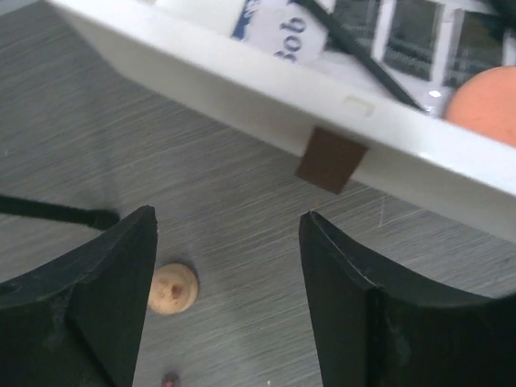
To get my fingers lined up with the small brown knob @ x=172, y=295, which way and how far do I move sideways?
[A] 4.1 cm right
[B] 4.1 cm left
[B]
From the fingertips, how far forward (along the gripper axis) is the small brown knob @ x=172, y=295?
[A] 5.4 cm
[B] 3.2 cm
[B]
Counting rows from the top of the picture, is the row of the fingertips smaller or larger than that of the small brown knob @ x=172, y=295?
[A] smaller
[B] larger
[A]
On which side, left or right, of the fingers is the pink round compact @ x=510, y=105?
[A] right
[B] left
[A]
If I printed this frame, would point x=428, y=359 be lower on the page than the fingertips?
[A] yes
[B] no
[A]
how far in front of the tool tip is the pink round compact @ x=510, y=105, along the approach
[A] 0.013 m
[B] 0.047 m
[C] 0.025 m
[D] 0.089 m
[B]
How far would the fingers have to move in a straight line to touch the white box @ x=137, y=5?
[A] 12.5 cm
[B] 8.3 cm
[B]
